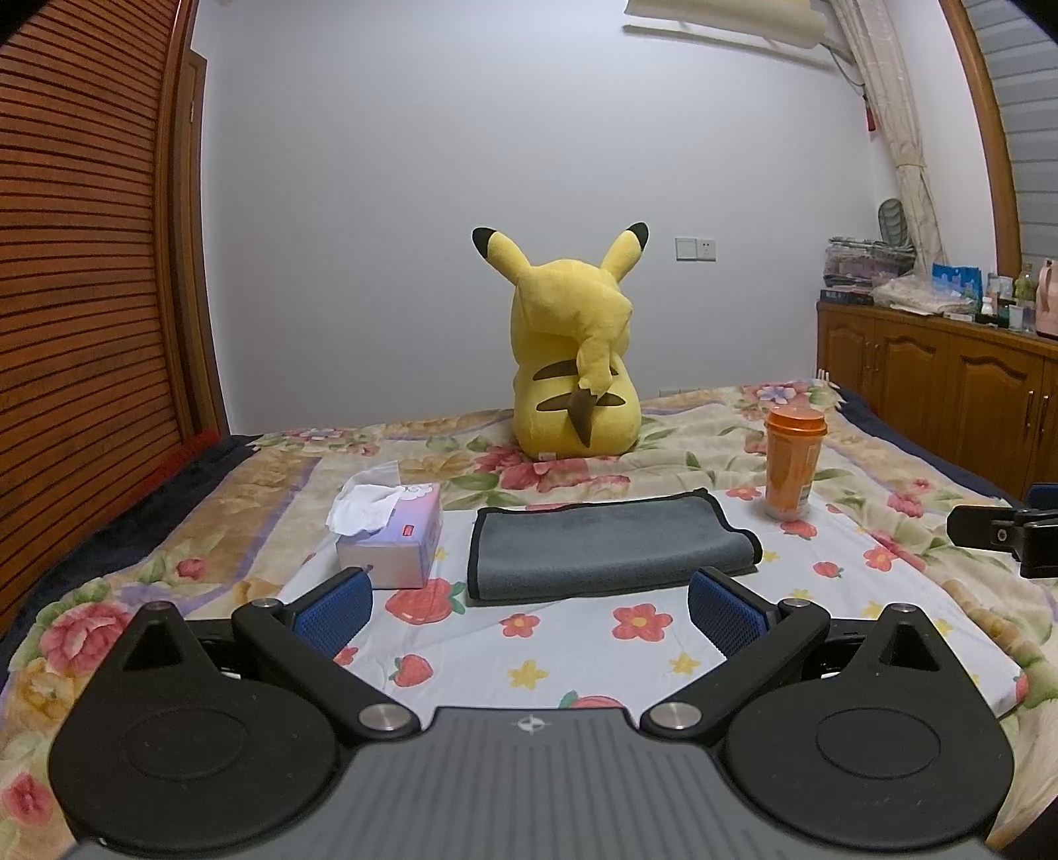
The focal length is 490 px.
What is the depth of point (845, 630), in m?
0.085
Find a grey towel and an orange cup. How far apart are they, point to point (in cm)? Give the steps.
Grey towel: pixel (574, 550), depth: about 51.9 cm
Orange cup: pixel (795, 428), depth: about 52.3 cm
Difference across the image: about 29.6 cm
Depth difference = 52.3 - 51.9 = 0.4 cm
Distance = sqrt(difference across the image^2 + depth difference^2) = sqrt(29.6^2 + 0.4^2) = 29.6 cm
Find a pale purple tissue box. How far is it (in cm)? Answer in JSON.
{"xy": [395, 556], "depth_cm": 47.1}
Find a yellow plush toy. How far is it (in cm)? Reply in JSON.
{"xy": [574, 395], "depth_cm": 80.7}
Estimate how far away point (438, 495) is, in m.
0.583
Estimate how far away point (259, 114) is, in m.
1.385
